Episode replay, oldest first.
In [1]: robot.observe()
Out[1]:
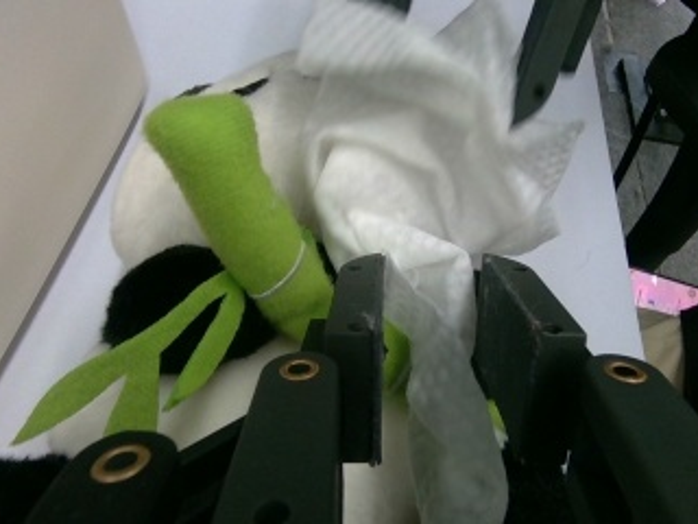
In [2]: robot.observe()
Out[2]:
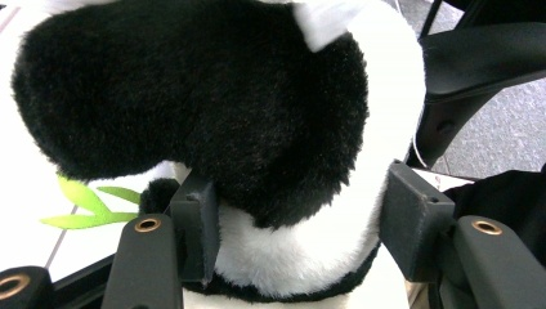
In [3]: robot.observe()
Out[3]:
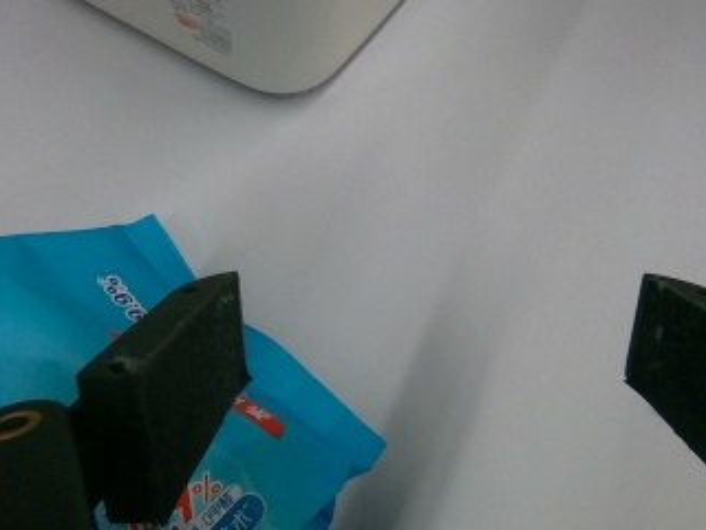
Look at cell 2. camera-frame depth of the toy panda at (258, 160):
7.5 centimeters
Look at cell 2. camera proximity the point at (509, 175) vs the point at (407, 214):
the point at (407, 214)
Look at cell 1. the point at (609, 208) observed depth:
27.0 centimeters
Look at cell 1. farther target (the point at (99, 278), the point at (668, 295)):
the point at (668, 295)
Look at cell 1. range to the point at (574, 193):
27.4 centimeters
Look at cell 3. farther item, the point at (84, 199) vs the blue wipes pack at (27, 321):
the point at (84, 199)
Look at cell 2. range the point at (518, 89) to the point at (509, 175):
118.0 centimeters
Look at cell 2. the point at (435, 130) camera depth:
44.1 centimeters
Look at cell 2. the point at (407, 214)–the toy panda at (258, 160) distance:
4.5 centimeters
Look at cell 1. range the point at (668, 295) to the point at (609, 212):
27.2 centimeters
